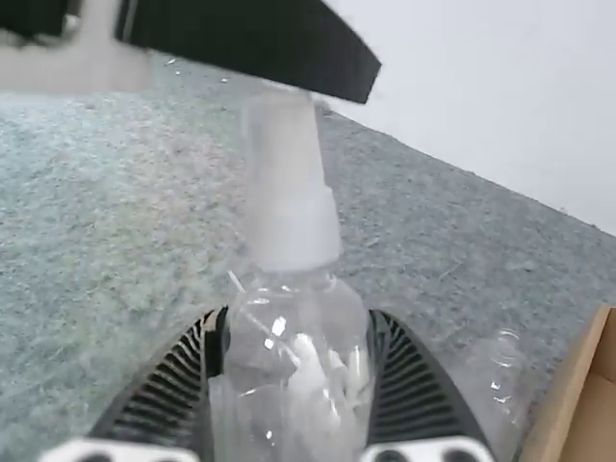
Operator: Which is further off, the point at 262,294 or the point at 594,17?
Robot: The point at 594,17
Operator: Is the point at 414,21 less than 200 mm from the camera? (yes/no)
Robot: No
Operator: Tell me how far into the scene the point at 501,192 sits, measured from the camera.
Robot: 508 mm
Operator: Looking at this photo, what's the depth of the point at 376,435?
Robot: 83 mm
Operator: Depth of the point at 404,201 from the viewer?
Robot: 472 mm
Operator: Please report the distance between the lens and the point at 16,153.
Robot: 386 mm
